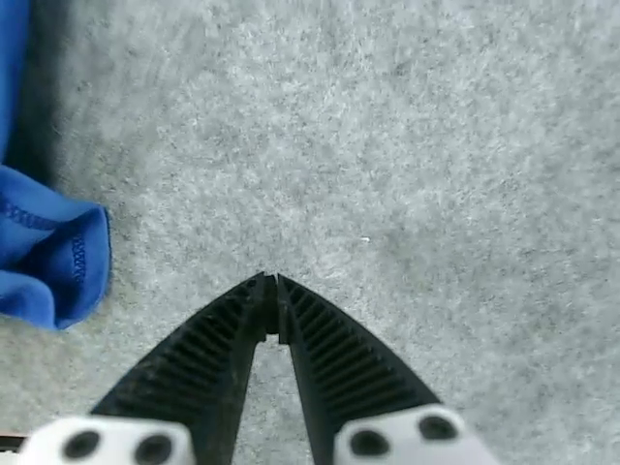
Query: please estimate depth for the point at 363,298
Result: 19.7 centimeters.
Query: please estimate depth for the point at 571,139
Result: 16.3 centimeters.
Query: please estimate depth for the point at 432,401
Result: 8.6 centimeters.
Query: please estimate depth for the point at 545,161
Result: 16.7 centimeters.
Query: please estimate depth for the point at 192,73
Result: 15.5 centimeters.
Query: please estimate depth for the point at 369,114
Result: 16.0 centimeters.
